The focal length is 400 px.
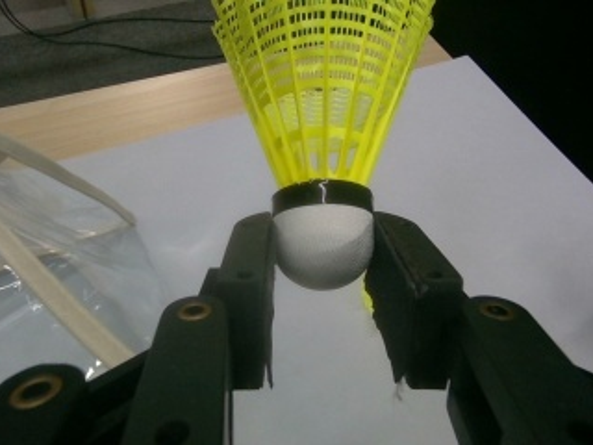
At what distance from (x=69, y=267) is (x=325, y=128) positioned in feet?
1.013

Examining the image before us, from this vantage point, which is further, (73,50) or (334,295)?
(73,50)

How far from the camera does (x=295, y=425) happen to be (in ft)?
1.037

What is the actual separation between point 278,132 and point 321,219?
0.025m

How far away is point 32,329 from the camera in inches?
11.83

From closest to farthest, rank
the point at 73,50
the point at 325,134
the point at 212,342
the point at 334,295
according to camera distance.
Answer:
the point at 212,342, the point at 325,134, the point at 334,295, the point at 73,50

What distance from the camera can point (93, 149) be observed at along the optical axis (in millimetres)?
408

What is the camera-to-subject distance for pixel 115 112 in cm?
43.7

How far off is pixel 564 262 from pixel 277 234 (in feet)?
1.595

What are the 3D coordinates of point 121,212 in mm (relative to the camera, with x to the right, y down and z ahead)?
(-148, -9, 334)

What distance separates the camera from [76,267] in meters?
0.329

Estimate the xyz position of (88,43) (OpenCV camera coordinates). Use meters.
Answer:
(-0.721, -0.619, 1.359)

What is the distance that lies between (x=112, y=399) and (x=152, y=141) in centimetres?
37.8

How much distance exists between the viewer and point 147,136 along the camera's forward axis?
1.418 ft

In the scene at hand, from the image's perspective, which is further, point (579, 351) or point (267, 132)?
point (579, 351)

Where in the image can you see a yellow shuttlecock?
[327,112]

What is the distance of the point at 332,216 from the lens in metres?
0.095

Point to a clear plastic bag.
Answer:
[4, 269]

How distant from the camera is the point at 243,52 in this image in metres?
0.098
